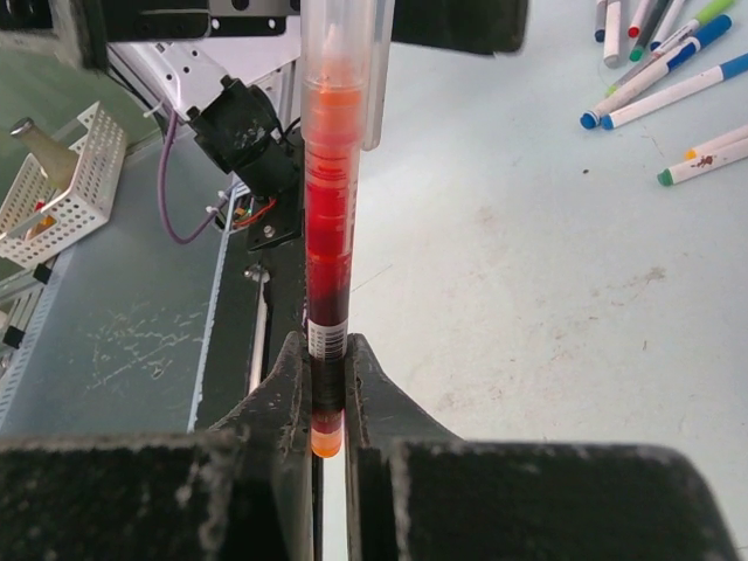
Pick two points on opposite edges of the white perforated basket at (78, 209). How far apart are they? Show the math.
Actual size: about 32.6 cm
Edges: (27, 267), (105, 112)
Size in the image = sqrt((105 - 27)^2 + (267 - 112)^2) = 174 px
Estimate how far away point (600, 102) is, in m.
0.461
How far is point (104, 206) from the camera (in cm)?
83.8
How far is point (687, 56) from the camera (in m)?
0.433
